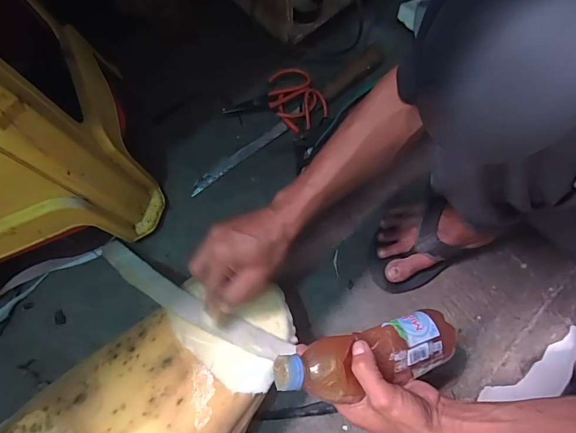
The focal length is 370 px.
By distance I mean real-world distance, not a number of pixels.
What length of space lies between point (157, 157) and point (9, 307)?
33.2 centimetres

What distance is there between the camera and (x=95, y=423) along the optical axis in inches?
17.54

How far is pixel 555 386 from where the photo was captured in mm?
548

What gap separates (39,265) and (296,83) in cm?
53.8

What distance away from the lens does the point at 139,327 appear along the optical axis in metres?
0.505

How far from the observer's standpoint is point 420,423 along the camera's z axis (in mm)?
356

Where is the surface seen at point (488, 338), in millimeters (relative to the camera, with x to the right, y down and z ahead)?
(312, 190, 583)

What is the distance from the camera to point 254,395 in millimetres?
449

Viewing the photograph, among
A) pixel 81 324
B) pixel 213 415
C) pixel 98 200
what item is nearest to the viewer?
pixel 213 415

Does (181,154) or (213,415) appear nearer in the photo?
(213,415)

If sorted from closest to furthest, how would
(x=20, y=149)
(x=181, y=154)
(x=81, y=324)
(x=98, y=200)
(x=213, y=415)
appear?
(x=20, y=149) < (x=213, y=415) < (x=98, y=200) < (x=81, y=324) < (x=181, y=154)

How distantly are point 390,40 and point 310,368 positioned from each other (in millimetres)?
628

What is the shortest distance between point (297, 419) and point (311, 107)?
0.518 meters

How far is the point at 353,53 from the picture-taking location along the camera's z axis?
69.5 centimetres

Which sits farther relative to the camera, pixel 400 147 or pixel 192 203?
pixel 192 203

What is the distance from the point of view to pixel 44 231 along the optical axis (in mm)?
489

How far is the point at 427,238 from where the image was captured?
575 millimetres

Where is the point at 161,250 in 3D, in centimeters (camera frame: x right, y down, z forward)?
(-21.2, 5.7, 62.7)

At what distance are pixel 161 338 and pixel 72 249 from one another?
0.259 metres

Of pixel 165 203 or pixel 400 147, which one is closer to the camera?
pixel 400 147

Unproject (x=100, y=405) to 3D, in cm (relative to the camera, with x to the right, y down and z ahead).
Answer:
(-22.8, 23.0, 45.7)

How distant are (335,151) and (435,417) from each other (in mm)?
289

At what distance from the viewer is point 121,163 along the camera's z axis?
0.542 meters
